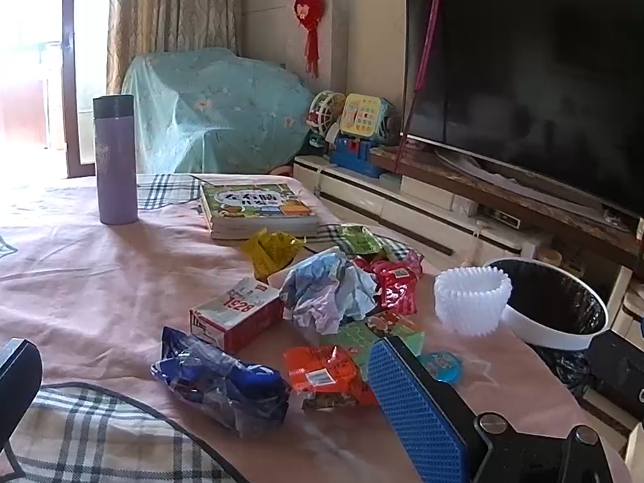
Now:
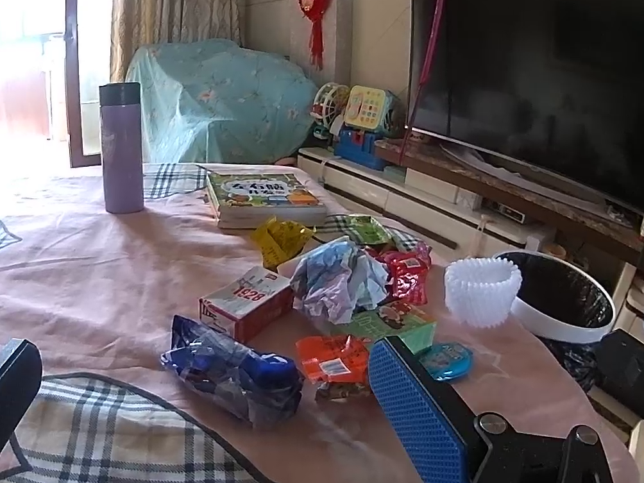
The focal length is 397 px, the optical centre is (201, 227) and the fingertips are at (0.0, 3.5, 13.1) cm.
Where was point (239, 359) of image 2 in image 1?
[226, 370]
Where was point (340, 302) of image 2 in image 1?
[328, 313]
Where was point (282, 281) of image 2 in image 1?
[271, 292]
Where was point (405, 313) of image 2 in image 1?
[393, 324]
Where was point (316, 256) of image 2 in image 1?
[304, 268]
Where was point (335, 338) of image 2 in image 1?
[322, 348]
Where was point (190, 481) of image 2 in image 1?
out of view
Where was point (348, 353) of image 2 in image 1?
[334, 364]
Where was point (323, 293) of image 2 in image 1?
[311, 304]
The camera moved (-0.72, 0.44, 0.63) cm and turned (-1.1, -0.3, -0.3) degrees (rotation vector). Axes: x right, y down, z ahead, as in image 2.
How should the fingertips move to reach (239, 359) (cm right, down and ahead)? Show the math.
Same point in image 1: (226, 370)
Lens distortion: small
Corrected for the turn = (226, 370) rotated by (1.1, 0.3, 0.3) degrees = (227, 362)
Parallax in x = 227 − 239 = -12 px
Pixels from centre = 227 − 201 = 26 px
Depth = (focal length × move right − pixels from centre × move ahead) / parallax = (397 × (-0.72) − 26 × 0.63) / (-12) = (-285.84 − 16.38) / (-12) = -302.22 / (-12) = 25.2 cm
Right of the camera ≈ 2.5 cm
Down from the camera ≈ 8.8 cm
Offset = (right, down, depth) − fingertips = (2.5, 8.8, 25.2) − (0.0, 3.5, 13.1) = (2.5, 5.3, 12.1) cm
Between the fingers? no
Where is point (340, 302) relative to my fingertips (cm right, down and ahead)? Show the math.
Same point in image 1: (328, 313)
Lens distortion: too large to triangulate
Depth ≈ 29.1 cm
Right of the camera ≈ 10.8 cm
Down from the camera ≈ 5.9 cm
Offset = (right, down, depth) − fingertips = (10.8, 5.9, 29.1) − (0.0, 3.5, 13.1) = (10.8, 2.4, 16.0) cm
Between the fingers? no
